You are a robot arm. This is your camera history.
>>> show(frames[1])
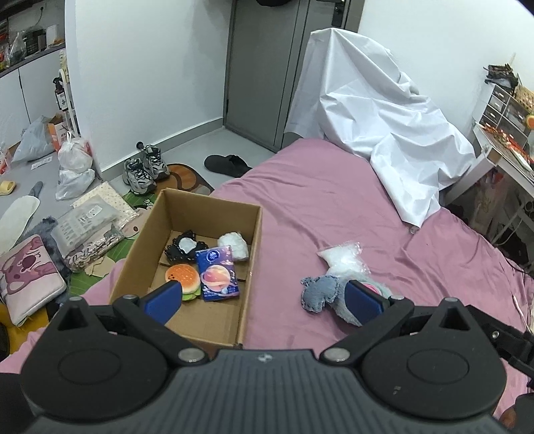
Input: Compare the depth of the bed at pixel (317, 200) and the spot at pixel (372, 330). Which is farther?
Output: bed at pixel (317, 200)
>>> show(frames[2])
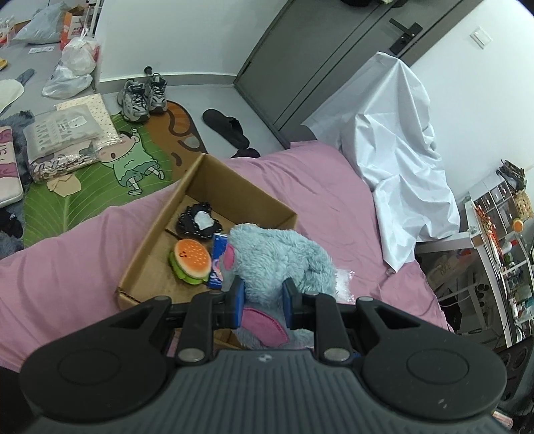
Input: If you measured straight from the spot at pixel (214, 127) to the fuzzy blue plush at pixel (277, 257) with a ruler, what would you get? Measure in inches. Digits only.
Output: 43.9
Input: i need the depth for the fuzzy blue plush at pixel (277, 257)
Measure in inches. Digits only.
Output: 5.7
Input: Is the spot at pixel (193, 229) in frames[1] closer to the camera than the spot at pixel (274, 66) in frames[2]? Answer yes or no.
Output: yes
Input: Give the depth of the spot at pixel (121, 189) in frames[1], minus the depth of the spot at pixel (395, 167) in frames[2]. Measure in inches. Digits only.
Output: 14.4
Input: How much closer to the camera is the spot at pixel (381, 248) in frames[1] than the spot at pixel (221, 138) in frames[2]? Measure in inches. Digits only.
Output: 27.5
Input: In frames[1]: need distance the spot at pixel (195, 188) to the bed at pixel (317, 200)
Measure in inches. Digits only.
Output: 30.9
